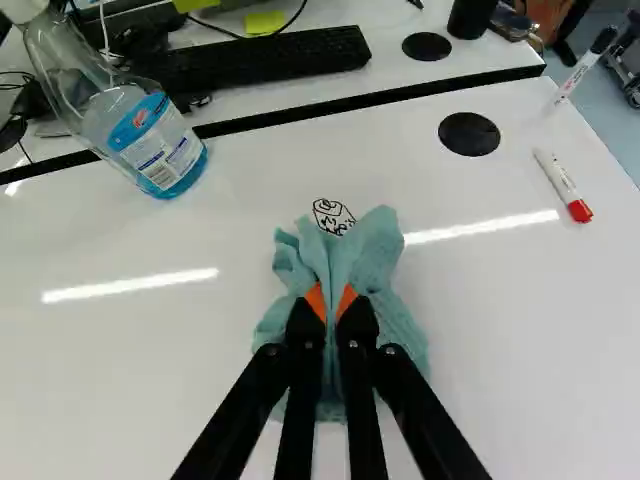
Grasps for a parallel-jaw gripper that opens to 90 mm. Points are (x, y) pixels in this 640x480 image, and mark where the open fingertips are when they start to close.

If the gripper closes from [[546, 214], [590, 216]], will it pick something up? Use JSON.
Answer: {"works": false, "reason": "off_balance"}

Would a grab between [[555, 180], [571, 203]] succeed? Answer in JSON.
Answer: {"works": false, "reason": "too_narrow"}

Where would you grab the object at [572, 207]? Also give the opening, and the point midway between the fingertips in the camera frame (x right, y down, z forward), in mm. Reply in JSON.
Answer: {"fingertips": [[540, 185], [574, 182]], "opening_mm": 48, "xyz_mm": [309, -89, 314]}

